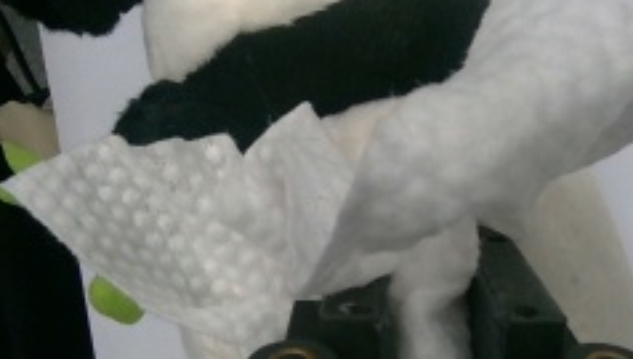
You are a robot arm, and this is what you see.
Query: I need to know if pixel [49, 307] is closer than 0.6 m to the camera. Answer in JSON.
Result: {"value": true}
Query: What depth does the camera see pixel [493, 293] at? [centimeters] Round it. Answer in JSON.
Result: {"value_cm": 8}
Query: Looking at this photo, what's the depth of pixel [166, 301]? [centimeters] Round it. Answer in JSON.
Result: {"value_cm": 11}
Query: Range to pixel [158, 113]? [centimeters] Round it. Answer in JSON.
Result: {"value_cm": 12}
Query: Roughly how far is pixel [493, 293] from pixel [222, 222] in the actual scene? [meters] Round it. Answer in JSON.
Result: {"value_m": 0.05}
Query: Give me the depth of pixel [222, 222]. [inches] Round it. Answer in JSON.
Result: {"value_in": 4}
